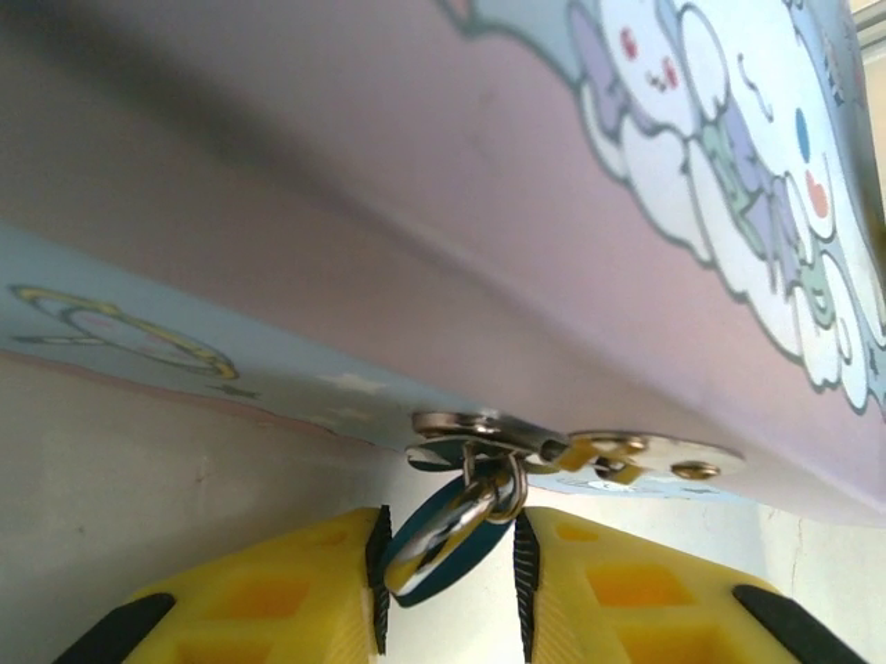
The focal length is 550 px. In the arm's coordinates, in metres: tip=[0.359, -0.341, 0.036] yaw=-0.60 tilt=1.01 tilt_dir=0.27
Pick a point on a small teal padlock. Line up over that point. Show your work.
Small teal padlock: pixel (432, 555)
Going straight down, the gripper lands at: (452, 533)
Offset right in the picture ≈ -0.017 m
Offset up in the picture ≈ -0.001 m
Picture right, in the arm's axes = (cos(yaw), sin(yaw)) = (cos(-0.60), sin(-0.60)) = (0.825, -0.565)
Picture up, in the arm's axes = (-sin(yaw), cos(yaw)) = (0.565, 0.825)
Move = offset right × picture right + offset up × picture up = -0.017 × (0.825, -0.565) + (-0.001) × (0.565, 0.825) = (-0.015, 0.009) m
New position = tip + move = (0.359, -0.341) + (-0.015, 0.009) = (0.344, -0.332) m
Distance to move = √((-0.015)² + 0.009²) = 0.017 m
Lined up before moving (within 0.02 m)? 0.017 < 0.02, so yes
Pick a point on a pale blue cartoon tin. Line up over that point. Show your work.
Pale blue cartoon tin: pixel (554, 208)
Going straight down, the gripper lands at: (452, 533)
Offset right in the picture ≈ -0.041 m, ignoring height (the point only appears right of the landing spot because of the viewpoint)
Offset up in the picture ≈ 0.028 m
Picture right, in the arm's axes = (cos(yaw), sin(yaw)) = (cos(-0.60), sin(-0.60)) = (0.825, -0.565)
Picture up, in the arm's axes = (-sin(yaw), cos(yaw)) = (0.565, 0.825)
Move = offset right × picture right + offset up × picture up = -0.041 × (0.825, -0.565) + 0.028 × (0.565, 0.825) = (-0.018, 0.046) m
New position = tip + move = (0.359, -0.341) + (-0.018, 0.046) = (0.341, -0.295) m
Distance to move = √((-0.018)² + 0.046²) = 0.049 m
Lined up before moving (within 0.02 m)? 0.049 ≥ 0.02, so no
